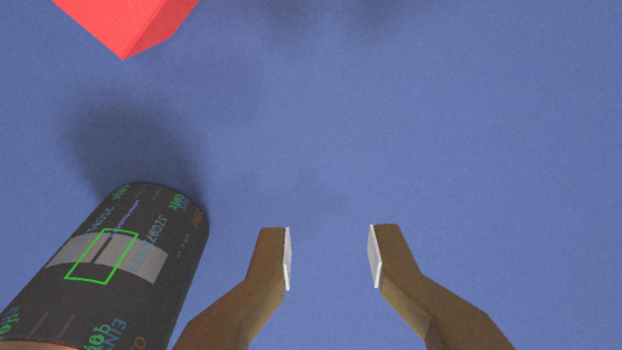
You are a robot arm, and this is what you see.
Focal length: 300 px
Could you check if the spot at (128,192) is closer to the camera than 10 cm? nope
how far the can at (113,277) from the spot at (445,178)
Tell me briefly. approx 19.7 cm
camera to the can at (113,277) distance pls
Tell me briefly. Close to 14.2 cm.
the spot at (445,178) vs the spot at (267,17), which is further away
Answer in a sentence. My answer is the spot at (445,178).
